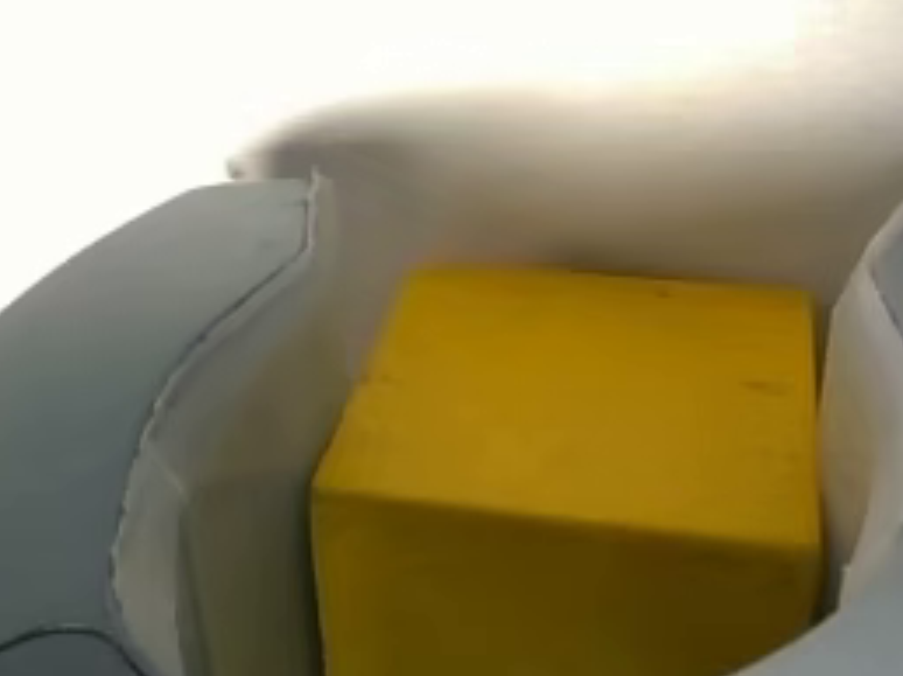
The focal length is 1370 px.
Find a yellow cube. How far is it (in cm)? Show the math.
Location: (575, 495)
Edges: (312, 507), (819, 498)
Apparent span = √((819 − 312)² + (507 − 498)²) = 507 px
Real span ≈ 4.0 cm
Depth = focal length × real span / apparent span = 1370 × 4.0 / 507 = 10.8 cm
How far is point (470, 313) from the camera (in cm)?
13.3
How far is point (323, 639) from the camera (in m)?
0.118
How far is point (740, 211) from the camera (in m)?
0.135
